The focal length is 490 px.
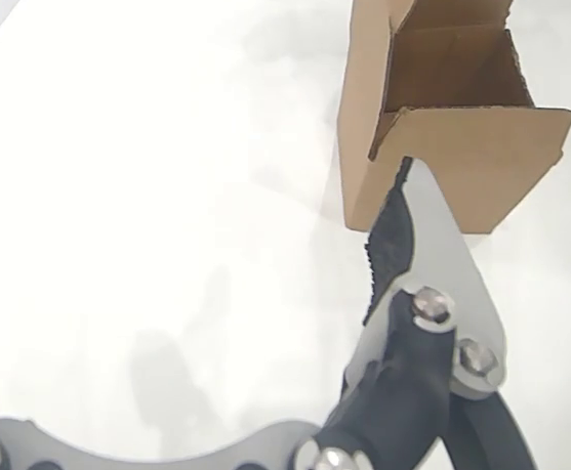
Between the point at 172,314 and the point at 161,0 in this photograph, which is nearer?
the point at 172,314

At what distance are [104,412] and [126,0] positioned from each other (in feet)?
1.079

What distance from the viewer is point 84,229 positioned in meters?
0.307

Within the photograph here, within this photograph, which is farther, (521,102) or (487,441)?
(521,102)

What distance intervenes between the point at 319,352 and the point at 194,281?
0.078m

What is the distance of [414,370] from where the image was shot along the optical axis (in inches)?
3.32

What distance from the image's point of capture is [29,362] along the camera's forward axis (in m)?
0.274

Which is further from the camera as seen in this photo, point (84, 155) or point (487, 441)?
point (84, 155)

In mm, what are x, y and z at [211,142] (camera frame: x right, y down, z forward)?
(-49, -62, 336)

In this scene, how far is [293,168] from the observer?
0.330 meters

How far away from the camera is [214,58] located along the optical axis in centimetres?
36.7

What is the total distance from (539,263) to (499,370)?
241 millimetres

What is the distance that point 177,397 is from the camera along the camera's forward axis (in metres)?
0.273

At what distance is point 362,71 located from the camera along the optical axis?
0.826 ft

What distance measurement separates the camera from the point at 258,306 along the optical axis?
295 mm

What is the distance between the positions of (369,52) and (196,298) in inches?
6.45

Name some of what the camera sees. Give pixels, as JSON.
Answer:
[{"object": "carton", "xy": [440, 105]}]

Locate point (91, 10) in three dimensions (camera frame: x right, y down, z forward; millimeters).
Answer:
(-165, -196, 387)
